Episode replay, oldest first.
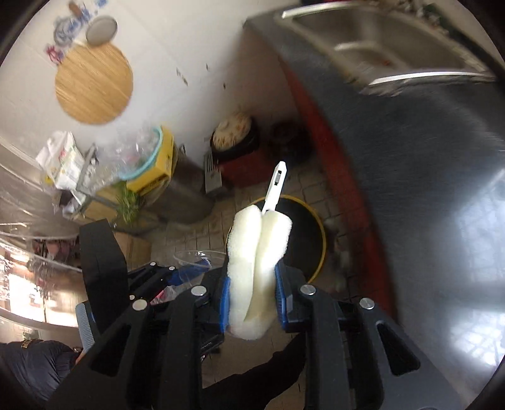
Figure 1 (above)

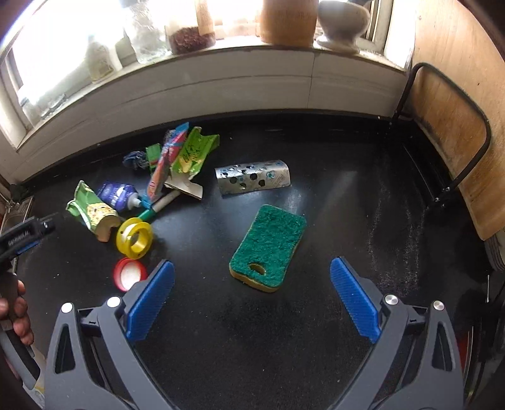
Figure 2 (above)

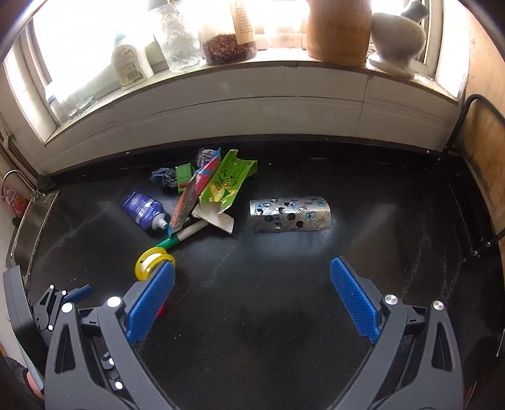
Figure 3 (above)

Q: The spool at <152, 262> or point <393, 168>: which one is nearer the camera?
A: spool at <152, 262>
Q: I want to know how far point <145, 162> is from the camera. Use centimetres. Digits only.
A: 38
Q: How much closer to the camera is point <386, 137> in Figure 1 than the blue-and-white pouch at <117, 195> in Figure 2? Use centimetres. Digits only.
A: 14
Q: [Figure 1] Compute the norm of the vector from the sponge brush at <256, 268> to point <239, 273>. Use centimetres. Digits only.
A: 1
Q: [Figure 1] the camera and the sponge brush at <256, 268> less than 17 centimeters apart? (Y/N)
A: Y
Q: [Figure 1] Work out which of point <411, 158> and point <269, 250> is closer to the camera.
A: point <269, 250>
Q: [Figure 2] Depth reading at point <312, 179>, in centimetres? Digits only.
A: 31
